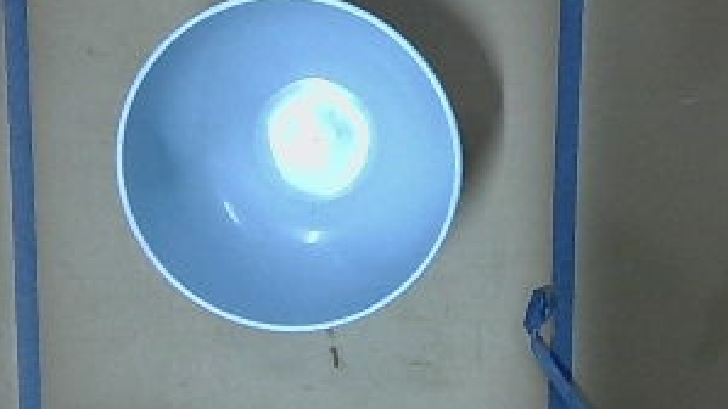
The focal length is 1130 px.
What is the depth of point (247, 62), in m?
0.476
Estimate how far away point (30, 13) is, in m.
0.489
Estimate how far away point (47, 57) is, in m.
0.492
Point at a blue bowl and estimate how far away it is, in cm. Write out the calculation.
Location: (288, 132)
Opposite edges: (118, 161), (461, 161)
Apparent size = 461 - 118 = 343 px
Actual size ≈ 13.6 cm
Distance = focal length · actual size / apparent size = 1130 · 13.6 / 343 = 44.8 cm
